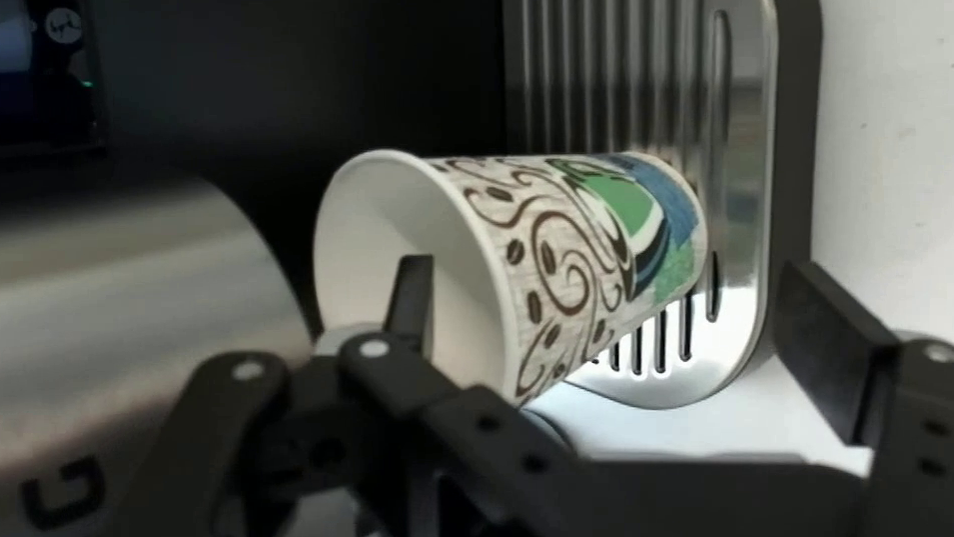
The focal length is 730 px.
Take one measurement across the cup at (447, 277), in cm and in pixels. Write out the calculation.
Actual size ≈ 12.8 cm
Opposite edges: (313, 276), (694, 280)
Apparent size = sqrt((694 - 313)^2 + (280 - 276)^2) = 381 px
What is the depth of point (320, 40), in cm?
25.1
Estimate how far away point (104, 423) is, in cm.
12.0
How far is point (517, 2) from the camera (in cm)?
30.0
